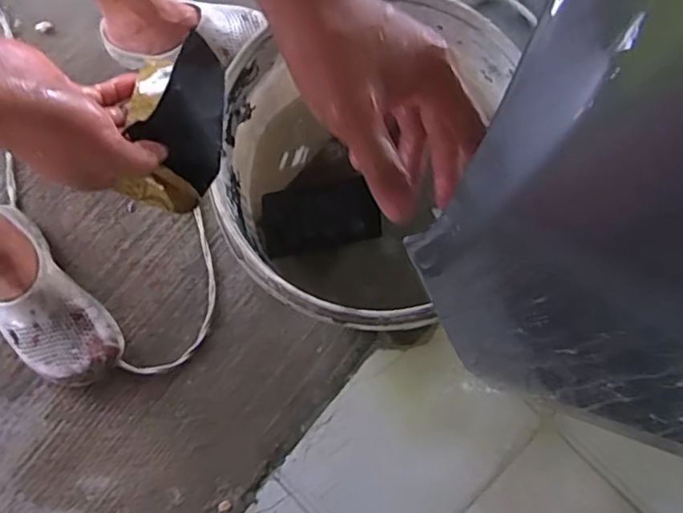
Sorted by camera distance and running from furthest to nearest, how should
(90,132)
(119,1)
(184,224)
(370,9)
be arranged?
(184,224), (119,1), (90,132), (370,9)

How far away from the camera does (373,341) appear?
78.1 centimetres

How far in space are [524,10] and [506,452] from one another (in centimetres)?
64.9

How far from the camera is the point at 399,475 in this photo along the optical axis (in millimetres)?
765

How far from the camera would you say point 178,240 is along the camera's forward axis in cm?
81.4

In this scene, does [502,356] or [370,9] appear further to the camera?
[502,356]

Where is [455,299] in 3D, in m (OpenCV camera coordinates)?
(0.079, 0.030, 0.403)

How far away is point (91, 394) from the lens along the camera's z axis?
0.780 meters

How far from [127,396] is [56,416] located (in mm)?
95

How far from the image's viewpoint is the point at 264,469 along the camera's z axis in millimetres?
758

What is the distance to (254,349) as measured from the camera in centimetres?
78.6

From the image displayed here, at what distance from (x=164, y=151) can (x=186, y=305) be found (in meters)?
0.447

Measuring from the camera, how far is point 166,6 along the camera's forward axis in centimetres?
78.0

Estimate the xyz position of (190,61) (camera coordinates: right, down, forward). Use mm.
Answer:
(-97, -125, 372)

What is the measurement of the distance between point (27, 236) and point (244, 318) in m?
0.305

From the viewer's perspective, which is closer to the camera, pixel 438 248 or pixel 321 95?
pixel 321 95

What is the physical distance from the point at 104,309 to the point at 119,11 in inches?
15.57

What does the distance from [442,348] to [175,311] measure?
367 millimetres

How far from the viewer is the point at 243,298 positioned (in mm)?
799

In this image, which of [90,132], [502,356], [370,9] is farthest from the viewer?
[502,356]

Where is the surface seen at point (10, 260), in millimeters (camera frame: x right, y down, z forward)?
(-405, 4, 711)

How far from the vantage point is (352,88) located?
0.912 ft

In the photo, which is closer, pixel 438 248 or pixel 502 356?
pixel 438 248
